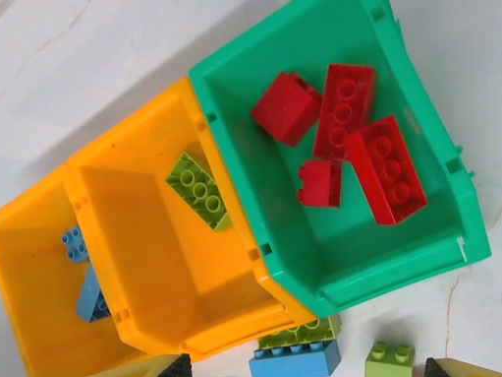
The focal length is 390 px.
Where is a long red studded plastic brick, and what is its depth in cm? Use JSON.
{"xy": [377, 150], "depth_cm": 24.7}
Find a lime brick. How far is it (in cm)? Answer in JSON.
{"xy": [388, 363], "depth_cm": 26.0}
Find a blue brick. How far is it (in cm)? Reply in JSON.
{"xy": [309, 359], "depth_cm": 27.8}
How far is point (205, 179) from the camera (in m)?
0.313
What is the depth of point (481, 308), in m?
0.264
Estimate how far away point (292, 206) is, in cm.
28.0
